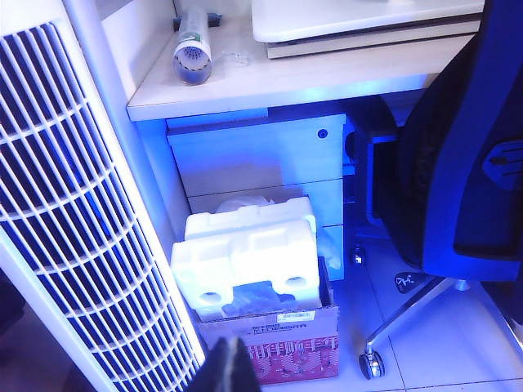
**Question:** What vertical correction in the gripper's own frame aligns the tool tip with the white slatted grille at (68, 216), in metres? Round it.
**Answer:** Shift 0.10 metres down.

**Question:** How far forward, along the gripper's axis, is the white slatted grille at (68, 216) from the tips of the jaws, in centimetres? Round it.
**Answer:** 23 centimetres in the pointing direction.

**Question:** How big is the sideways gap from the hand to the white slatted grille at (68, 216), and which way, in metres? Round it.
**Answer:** About 0.18 metres left.

